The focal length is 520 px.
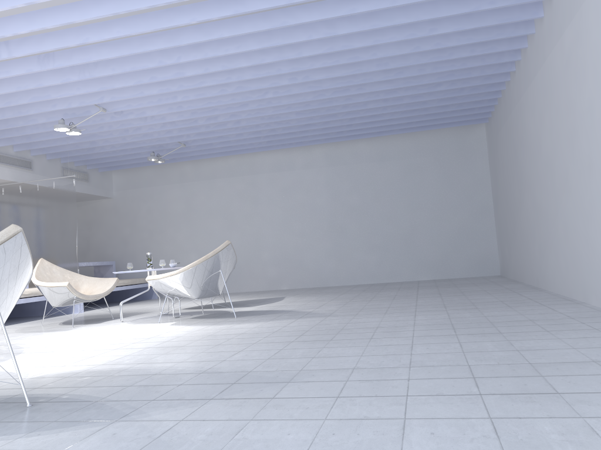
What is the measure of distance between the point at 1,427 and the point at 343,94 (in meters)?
5.27

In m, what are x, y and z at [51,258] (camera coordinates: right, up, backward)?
(-3.61, -0.49, -7.54)

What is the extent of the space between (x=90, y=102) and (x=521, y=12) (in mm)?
4544

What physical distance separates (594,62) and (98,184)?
28.1 feet

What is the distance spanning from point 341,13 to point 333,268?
555 cm

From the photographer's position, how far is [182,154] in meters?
9.06

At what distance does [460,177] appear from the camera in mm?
8756

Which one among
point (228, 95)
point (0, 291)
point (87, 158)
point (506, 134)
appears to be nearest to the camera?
point (0, 291)

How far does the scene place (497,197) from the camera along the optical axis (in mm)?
8033

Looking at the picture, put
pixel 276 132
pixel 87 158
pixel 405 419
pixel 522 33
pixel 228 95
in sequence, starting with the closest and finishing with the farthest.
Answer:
pixel 405 419, pixel 522 33, pixel 228 95, pixel 276 132, pixel 87 158

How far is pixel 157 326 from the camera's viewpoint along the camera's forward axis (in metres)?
4.79

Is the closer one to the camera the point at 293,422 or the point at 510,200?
the point at 293,422

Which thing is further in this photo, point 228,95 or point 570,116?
point 228,95

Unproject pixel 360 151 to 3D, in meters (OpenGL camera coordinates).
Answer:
(1.06, 1.30, -9.16)

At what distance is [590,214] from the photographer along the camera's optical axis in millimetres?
3779

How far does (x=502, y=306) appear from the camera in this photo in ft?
14.0

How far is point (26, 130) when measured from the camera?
691 cm

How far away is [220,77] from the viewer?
5557 millimetres

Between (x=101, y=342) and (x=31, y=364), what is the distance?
2.58ft

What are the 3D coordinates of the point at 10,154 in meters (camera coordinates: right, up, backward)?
(-4.29, 1.04, -7.72)

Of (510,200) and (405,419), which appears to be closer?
(405,419)

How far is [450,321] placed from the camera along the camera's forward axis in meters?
3.65

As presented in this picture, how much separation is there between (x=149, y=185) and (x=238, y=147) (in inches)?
91.1
